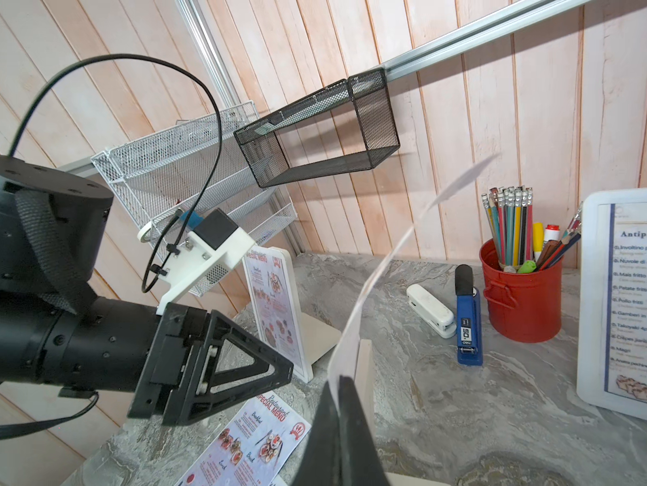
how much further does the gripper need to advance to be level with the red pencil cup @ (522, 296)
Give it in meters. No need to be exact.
Approx. 0.23 m.
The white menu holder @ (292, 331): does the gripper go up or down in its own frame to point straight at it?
Move the gripper down.
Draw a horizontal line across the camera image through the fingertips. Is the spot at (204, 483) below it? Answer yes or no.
Yes.
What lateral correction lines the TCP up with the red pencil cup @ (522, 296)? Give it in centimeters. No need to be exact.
Looks like 24 cm right.
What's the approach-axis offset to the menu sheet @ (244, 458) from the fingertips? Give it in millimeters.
161 mm ahead.
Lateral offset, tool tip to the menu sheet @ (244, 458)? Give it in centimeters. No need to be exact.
I'd say 14 cm left.
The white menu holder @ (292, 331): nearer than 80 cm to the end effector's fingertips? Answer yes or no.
yes
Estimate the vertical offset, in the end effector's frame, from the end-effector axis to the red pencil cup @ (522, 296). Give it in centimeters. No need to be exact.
You'd move 13 cm down.
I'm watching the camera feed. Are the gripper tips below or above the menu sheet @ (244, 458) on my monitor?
The gripper tips appear above the menu sheet @ (244, 458) in the image.
